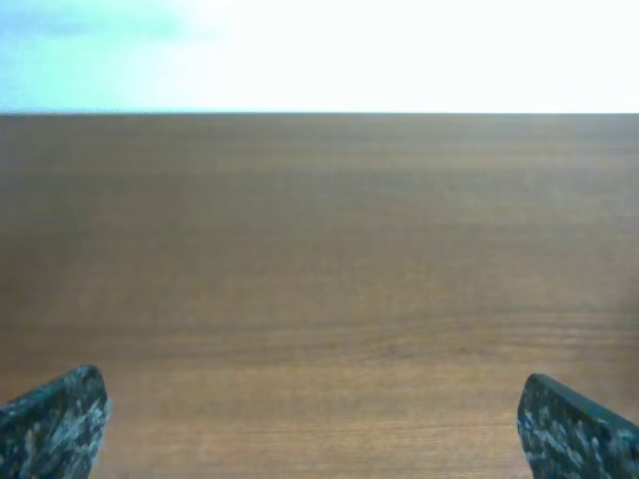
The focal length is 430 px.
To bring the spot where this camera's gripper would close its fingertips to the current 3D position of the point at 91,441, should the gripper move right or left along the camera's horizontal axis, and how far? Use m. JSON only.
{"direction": "left", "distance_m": 0.047}

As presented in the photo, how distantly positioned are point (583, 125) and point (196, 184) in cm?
59.3

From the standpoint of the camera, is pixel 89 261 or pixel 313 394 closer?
pixel 313 394

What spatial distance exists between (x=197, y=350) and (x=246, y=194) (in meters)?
0.214

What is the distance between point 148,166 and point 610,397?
0.566m

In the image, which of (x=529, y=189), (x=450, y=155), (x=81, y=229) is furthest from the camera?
(x=450, y=155)

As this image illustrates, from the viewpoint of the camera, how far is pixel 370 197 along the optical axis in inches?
21.24

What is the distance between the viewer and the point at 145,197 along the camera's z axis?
1.727ft

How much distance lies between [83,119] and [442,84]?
1.769 feet

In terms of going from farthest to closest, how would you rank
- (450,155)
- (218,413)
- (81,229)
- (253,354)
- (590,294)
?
(450,155) → (81,229) → (590,294) → (253,354) → (218,413)

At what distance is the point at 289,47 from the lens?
598 millimetres

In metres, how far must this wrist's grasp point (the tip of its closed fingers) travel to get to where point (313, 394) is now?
0.287

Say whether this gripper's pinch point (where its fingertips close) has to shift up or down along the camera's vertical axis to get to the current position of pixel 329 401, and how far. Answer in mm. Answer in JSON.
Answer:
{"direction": "down", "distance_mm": 102}

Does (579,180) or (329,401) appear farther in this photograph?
(579,180)

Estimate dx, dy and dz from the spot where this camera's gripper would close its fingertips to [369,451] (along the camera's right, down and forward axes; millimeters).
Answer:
(39, 132, 241)

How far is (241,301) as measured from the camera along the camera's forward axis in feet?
1.406

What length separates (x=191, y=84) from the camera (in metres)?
0.628

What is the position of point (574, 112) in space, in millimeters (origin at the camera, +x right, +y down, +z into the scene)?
(415, -207, 697)

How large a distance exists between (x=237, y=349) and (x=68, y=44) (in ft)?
1.587

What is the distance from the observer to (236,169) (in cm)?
56.8

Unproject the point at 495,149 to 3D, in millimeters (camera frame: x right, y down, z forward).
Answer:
(253, -129, 618)

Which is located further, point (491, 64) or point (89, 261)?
point (491, 64)

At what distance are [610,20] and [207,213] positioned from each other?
1.994ft

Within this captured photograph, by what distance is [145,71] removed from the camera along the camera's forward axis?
61.0cm

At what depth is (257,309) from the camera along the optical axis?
1.387 feet

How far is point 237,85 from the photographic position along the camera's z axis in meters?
0.634

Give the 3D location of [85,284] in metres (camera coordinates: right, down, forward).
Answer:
(-0.237, 0.045, 0.436)
